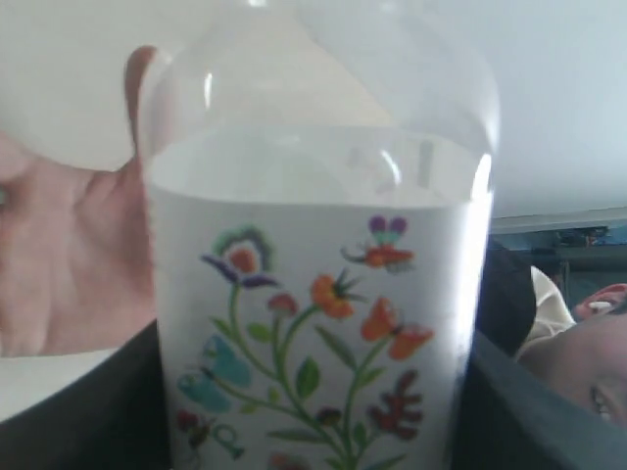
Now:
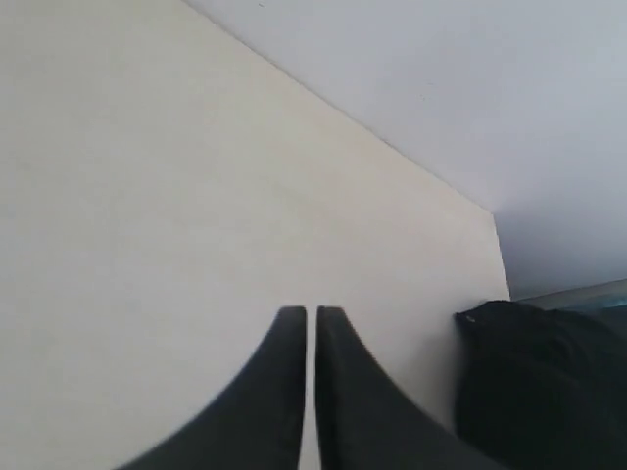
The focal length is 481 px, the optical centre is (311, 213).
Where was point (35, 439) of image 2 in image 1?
out of view
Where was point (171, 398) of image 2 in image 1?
out of view
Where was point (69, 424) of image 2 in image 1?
out of view
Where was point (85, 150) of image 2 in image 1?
out of view
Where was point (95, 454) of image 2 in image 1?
out of view
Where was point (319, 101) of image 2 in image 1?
out of view
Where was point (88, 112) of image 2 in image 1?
out of view
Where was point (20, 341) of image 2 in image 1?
out of view
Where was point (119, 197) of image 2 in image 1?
out of view
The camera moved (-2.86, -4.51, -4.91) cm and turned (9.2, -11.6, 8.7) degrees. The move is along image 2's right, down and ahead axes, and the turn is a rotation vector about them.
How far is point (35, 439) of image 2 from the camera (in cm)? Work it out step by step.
Match in image 1: out of view, so can't triangulate
Estimated depth ≈ 24.7 cm
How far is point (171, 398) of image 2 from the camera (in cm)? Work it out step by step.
Match in image 1: out of view, so can't triangulate
Estimated depth ≈ 30.6 cm
